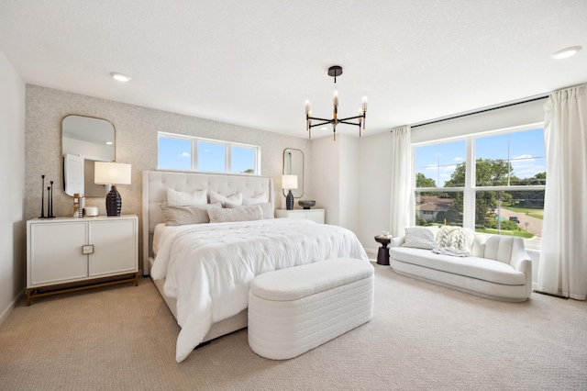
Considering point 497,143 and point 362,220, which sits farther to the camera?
point 362,220

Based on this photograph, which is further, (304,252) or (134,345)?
(304,252)

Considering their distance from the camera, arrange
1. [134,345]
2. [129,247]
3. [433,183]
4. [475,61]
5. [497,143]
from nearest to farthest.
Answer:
[134,345], [475,61], [129,247], [497,143], [433,183]

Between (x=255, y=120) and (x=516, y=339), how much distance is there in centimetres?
430

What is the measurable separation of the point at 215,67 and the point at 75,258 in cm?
268

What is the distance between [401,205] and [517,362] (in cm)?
312

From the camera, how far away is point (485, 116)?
12.8 ft

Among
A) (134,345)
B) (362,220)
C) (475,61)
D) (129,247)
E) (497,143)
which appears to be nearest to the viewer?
(134,345)

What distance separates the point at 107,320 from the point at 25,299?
51.7 inches

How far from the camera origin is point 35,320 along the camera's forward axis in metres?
2.39

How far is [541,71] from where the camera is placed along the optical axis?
2646mm

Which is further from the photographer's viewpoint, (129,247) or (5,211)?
(129,247)

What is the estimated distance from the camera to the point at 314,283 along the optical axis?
2.04 metres

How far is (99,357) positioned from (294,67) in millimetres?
2942

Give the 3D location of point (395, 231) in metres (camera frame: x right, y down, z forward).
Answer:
(1.91, 0.68, 4.82)

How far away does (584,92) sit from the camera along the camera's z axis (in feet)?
9.78

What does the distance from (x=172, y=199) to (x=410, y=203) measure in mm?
4079

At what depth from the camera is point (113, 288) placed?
3.26 meters

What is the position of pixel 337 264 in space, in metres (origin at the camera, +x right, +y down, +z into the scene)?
(0.42, 0.67, 2.49)

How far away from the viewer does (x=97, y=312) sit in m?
2.59

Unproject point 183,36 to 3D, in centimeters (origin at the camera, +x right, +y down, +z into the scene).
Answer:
(-90, -130, 211)

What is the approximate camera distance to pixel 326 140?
5.65 metres

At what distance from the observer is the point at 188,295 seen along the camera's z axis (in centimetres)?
197
